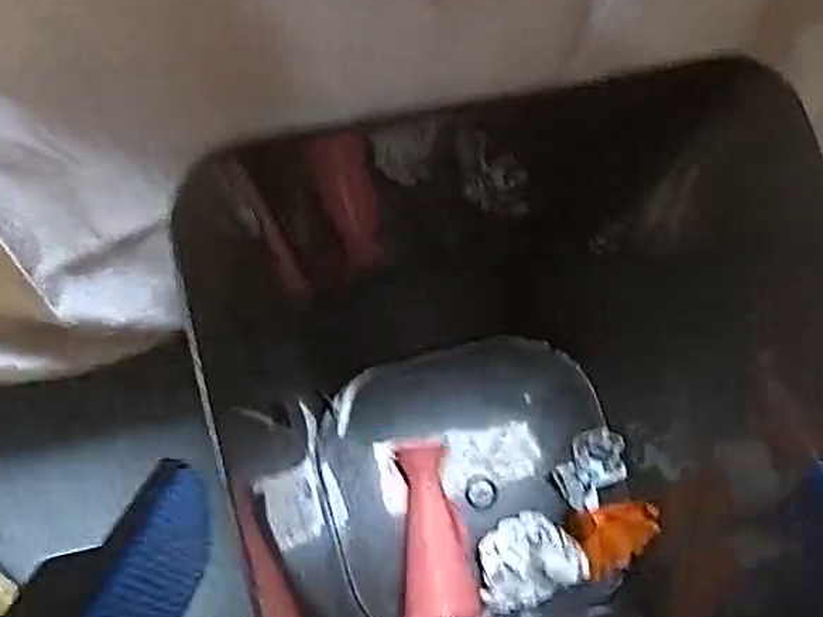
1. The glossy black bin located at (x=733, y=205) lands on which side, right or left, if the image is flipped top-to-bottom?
right
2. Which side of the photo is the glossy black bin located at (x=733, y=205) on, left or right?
right
